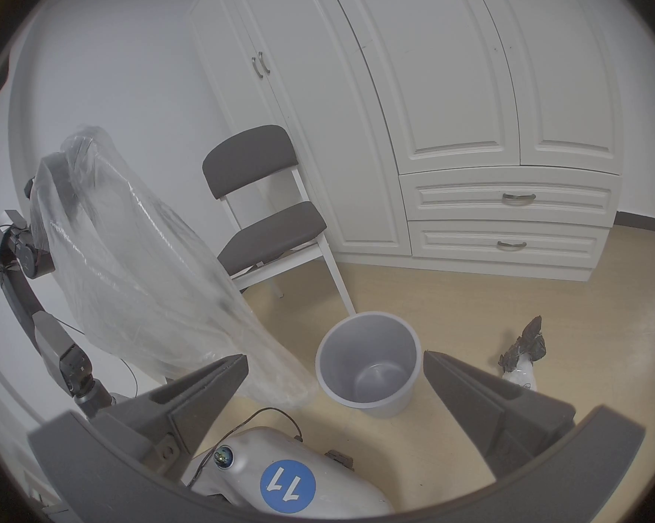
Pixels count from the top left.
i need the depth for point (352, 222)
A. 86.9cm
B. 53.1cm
A

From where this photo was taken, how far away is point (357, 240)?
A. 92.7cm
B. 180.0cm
A

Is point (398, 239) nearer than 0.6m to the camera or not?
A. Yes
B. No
B

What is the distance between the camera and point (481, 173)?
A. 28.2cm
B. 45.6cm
B

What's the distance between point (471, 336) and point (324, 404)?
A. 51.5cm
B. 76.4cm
A

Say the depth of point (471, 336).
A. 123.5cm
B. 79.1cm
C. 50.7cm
C

